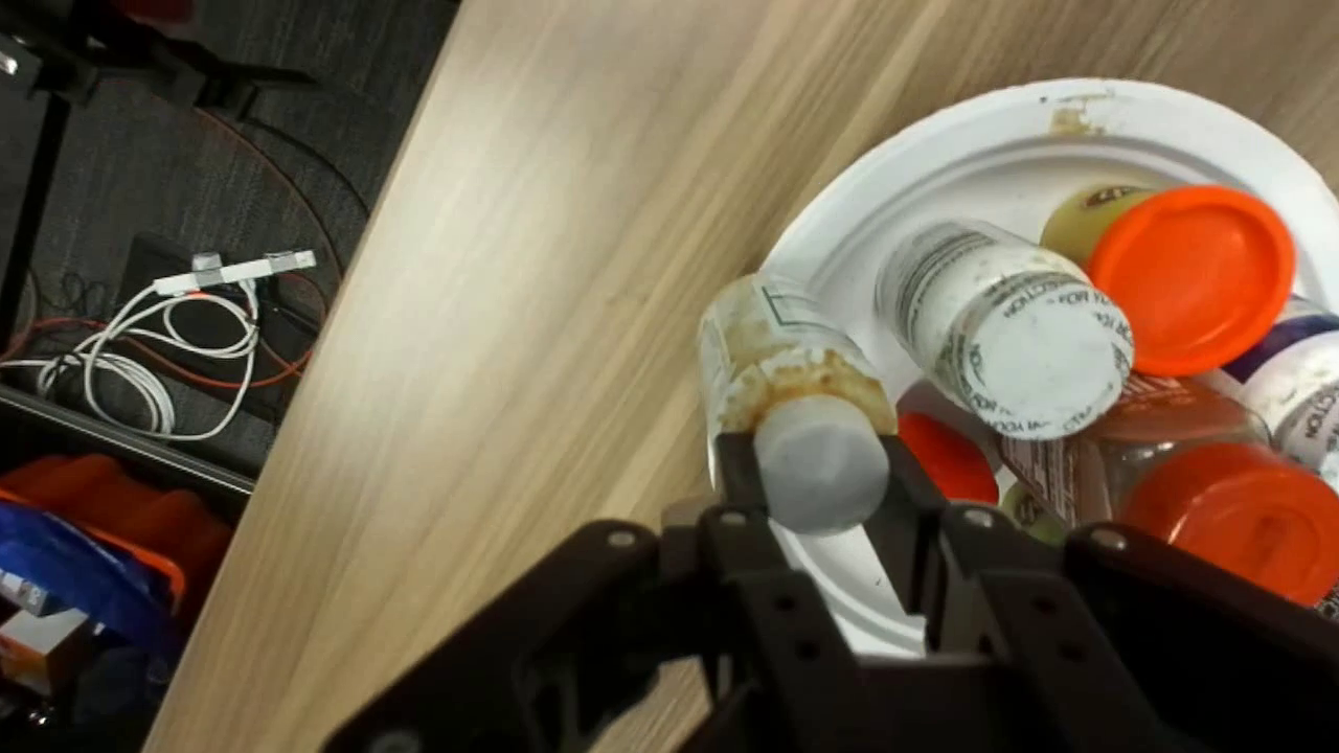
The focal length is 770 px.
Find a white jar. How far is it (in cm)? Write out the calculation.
Position in the image: (1030, 344)
Opposite edges: (940, 390), (1067, 260)
Size in the image = sqrt((1067 - 940)^2 + (390 - 260)^2) = 182 px
Physical size: about 4.4 cm
Distance = focal length * physical size / size in the image = 770 * 4.4 / 182 = 18.6 cm
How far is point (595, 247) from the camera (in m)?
0.260
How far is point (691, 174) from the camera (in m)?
0.250
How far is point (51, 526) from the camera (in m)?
1.120
